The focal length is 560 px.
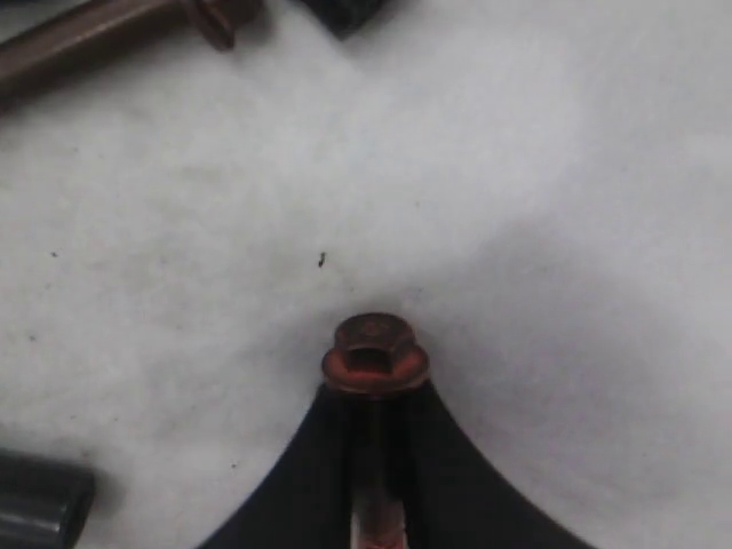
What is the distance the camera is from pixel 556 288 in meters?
0.11

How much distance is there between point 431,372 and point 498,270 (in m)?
0.02

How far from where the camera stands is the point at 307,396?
112mm

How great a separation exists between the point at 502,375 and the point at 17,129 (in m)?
0.10

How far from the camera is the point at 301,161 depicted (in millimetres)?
98

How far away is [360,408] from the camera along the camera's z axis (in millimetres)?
97

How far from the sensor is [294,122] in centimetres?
9.7

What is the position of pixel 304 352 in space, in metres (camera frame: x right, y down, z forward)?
(-0.012, 0.020, 0.109)

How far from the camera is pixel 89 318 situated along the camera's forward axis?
4.14 inches

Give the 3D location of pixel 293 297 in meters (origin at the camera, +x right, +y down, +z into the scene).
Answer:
(-0.014, 0.009, 0.106)

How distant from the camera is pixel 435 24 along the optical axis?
9.3cm

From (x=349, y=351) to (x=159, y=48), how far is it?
0.06 metres

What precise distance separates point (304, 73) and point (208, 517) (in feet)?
0.30

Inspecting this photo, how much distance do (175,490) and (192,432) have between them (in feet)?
0.05

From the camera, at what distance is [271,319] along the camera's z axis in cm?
10.7

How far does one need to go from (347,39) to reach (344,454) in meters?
0.07

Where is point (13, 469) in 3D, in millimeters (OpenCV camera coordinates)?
(-69, 42, 109)

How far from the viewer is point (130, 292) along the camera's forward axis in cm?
10.4
